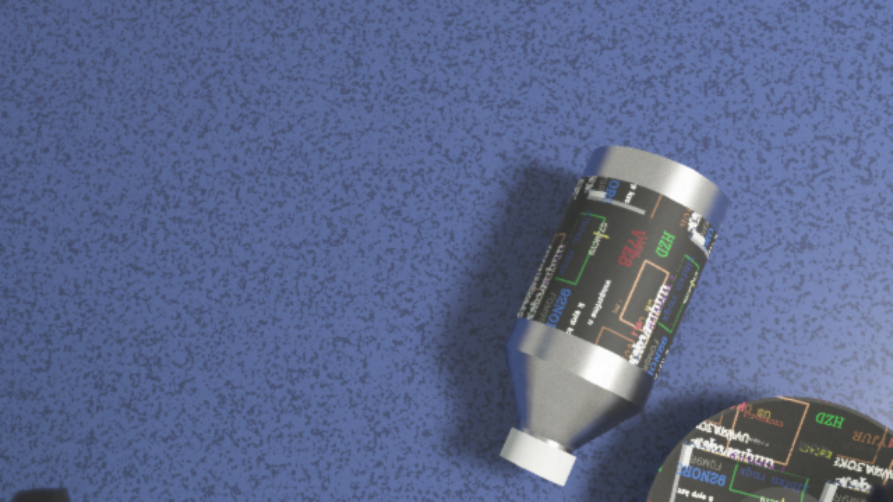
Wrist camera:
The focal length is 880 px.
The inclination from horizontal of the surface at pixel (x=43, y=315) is 0°.
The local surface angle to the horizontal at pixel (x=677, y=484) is 41°.
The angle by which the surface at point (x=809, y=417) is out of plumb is 49°.
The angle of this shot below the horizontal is 74°.
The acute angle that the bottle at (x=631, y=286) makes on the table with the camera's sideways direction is 65°.
